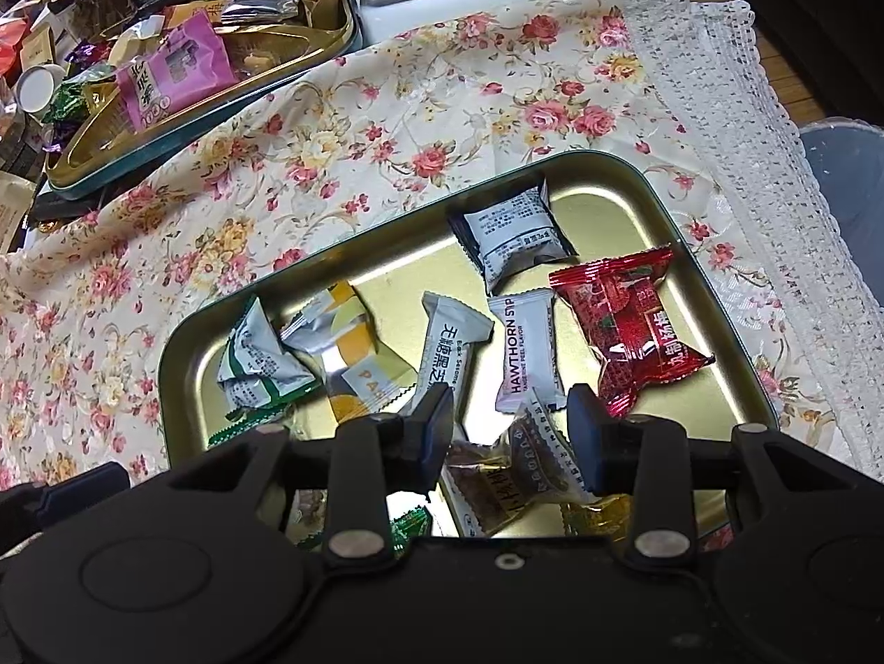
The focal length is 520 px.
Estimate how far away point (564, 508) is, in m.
0.229
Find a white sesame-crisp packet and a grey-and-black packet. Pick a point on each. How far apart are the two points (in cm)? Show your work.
White sesame-crisp packet: at (450, 347), depth ≈ 25.1 cm
Grey-and-black packet: at (514, 235), depth ≈ 26.8 cm
Difference across the image ≈ 6.4 cm
Depth difference = 26.8 − 25.1 = 1.7 cm
Straight-line distance = √(difference across the image² + depth difference²) = √(6.4² + 1.7²) = 6.6 cm
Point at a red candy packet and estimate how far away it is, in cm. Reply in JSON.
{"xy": [628, 330], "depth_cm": 23.3}
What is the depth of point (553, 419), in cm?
22.9
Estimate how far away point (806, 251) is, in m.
0.268
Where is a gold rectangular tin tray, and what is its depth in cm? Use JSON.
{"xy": [730, 340], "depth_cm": 23.3}
